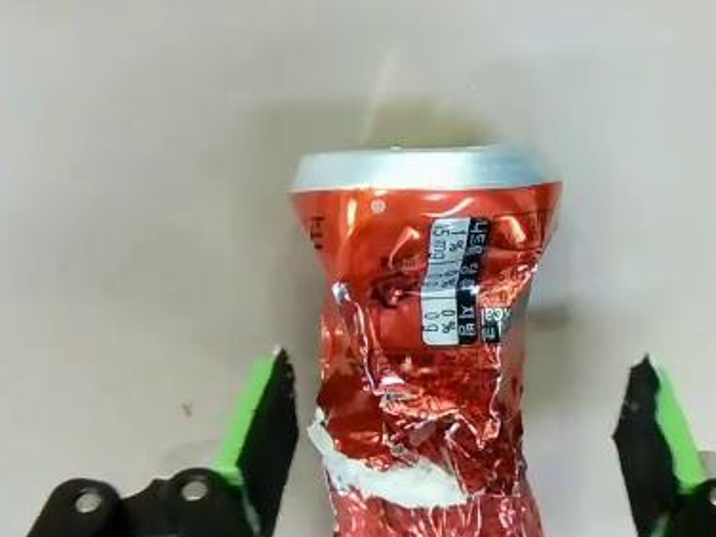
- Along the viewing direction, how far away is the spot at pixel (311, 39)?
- About 0.141 metres from the camera.
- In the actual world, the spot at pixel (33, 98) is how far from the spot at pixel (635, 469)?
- I get 0.152 metres.
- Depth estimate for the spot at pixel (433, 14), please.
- About 0.139 metres.
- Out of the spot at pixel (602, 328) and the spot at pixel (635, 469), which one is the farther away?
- The more distant is the spot at pixel (602, 328).
